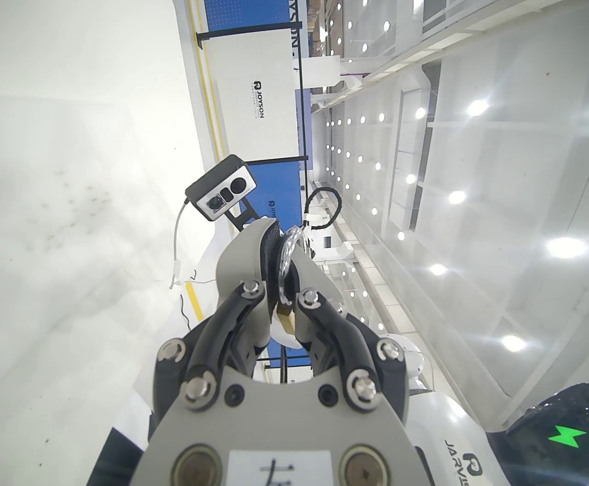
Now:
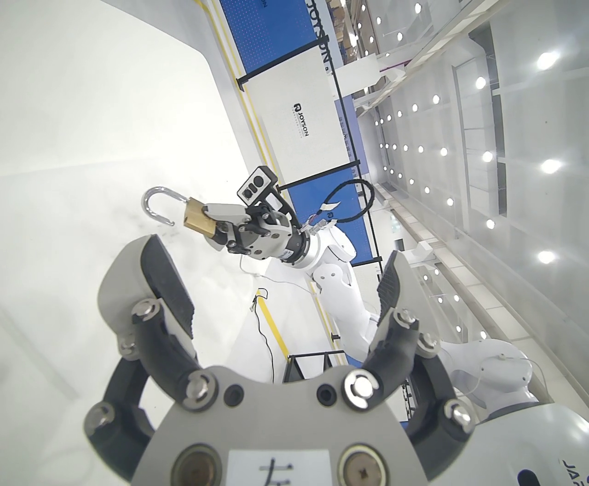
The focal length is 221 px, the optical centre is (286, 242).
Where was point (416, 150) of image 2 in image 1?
[356, 159]
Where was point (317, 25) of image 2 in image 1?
[293, 6]
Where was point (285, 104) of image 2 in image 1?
[244, 78]
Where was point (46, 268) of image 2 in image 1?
out of view
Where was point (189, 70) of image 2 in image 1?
[153, 10]
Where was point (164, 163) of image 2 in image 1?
[105, 111]
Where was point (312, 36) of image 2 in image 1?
[285, 17]
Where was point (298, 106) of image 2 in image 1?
[258, 84]
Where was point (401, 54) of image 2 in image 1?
[361, 65]
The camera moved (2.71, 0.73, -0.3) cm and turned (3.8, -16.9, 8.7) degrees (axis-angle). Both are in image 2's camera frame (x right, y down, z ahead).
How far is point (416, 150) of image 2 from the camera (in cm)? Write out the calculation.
Match in image 1: (356, 159)
Lens distortion: small
With the camera's turn undone = (356, 159) rotated by (-3.8, 16.9, -8.7) degrees = (419, 149)
Parallax in x = 419 - 416 = 3 px, too small to triangulate
Depth ≈ 774.4 cm
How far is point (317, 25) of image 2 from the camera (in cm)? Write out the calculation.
Match in image 1: (293, 6)
Lens distortion: too large to triangulate
Depth ≈ 224.6 cm
